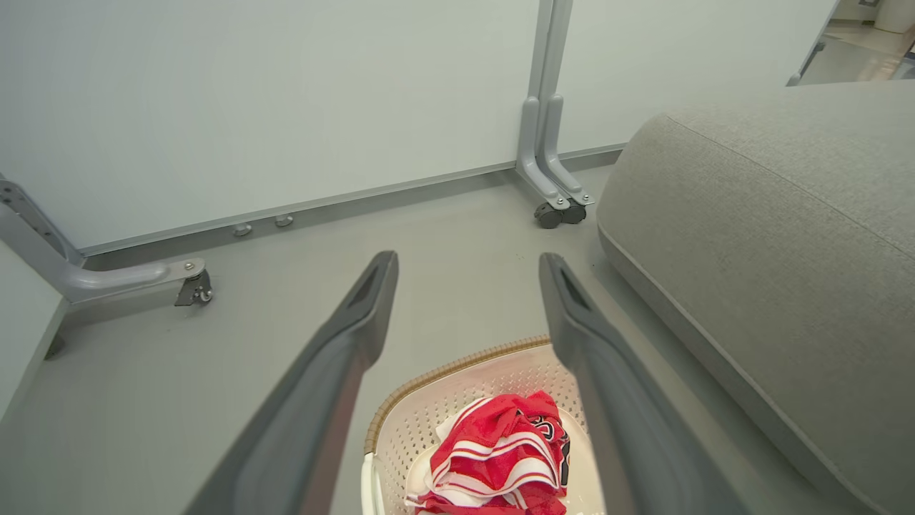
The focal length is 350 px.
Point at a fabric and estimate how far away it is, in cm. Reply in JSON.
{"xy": [497, 467], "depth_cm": 36.6}
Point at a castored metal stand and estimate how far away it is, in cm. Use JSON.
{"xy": [83, 288], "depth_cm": 53.5}
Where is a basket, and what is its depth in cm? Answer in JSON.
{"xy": [519, 369], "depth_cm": 44.1}
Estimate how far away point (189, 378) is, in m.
0.537
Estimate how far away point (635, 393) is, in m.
0.065
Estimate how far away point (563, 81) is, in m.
0.800
